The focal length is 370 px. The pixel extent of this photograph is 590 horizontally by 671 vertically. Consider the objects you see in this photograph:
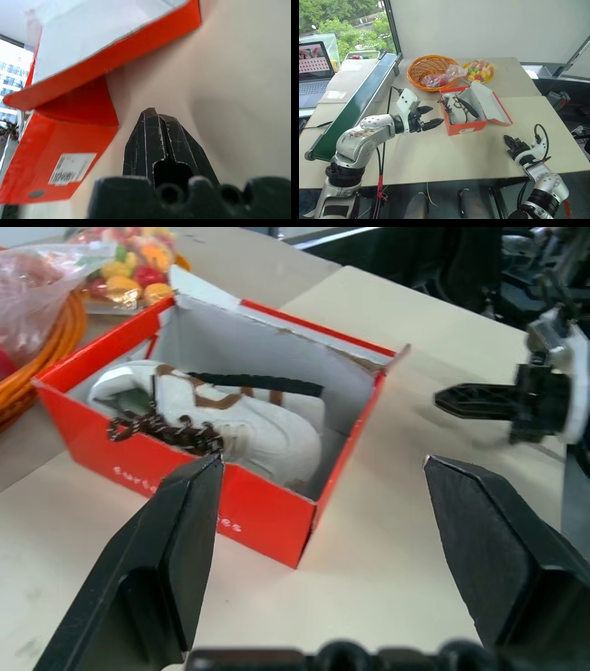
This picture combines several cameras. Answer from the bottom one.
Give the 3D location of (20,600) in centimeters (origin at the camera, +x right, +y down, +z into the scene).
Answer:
(-15.7, 8.6, 20.5)

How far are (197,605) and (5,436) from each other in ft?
0.95

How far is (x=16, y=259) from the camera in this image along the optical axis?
0.29 metres

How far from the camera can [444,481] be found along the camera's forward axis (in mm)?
94

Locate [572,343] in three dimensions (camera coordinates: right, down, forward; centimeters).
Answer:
(19.1, -7.3, 24.7)

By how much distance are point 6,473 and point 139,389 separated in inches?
4.97

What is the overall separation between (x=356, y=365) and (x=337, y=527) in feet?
0.39

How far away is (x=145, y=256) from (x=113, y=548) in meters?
0.42

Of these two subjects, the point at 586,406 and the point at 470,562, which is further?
the point at 586,406

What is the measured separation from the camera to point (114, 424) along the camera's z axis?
20.7 centimetres

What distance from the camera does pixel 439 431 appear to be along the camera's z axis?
0.33 m

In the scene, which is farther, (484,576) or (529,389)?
(529,389)

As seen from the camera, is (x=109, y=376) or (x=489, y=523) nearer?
(x=489, y=523)

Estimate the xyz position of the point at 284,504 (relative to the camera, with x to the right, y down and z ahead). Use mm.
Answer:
(-6, 30, 196)

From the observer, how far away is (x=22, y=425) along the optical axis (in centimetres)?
28.7

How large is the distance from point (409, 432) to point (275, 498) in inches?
6.92

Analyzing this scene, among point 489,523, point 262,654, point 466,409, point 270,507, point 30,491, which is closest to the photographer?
point 262,654

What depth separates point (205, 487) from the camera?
0.09 metres

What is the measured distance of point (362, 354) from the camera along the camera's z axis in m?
0.27

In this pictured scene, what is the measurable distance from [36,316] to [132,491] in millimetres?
158

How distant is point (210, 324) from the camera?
0.978ft

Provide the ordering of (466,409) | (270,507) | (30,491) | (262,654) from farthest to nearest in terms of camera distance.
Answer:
(466,409), (30,491), (270,507), (262,654)

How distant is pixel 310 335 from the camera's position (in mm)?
273
